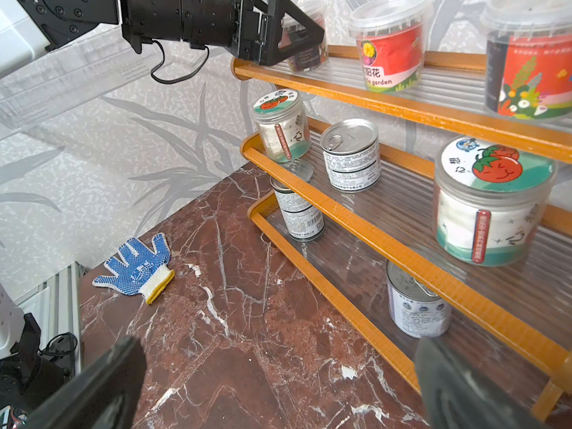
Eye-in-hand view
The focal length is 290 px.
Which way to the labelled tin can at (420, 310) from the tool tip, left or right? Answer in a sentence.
For alignment with the labelled tin can at (420, 310), the direction of travel is right.
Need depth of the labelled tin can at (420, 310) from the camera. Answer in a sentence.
The camera's distance to the labelled tin can at (420, 310) comes out to 13.0in.
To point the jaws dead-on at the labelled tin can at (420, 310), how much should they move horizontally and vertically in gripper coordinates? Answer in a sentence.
In the end effector's frame, pointing the fingers straight at the labelled tin can at (420, 310) calls for a shift of 6.3in to the right and 7.2in down.
